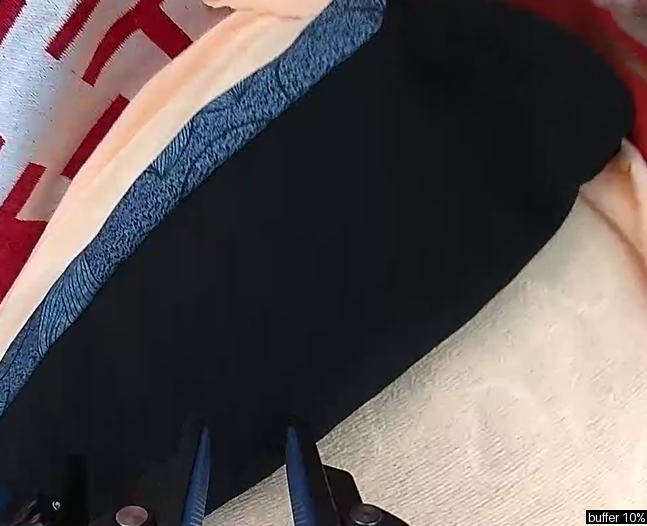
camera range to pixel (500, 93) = 14 cm
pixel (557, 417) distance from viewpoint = 11 cm
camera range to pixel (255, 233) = 17 cm
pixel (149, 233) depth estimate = 19 cm
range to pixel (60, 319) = 21 cm
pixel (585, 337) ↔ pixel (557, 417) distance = 3 cm
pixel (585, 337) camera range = 11 cm
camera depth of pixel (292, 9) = 22 cm
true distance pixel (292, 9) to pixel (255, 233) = 15 cm
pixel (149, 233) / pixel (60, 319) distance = 8 cm
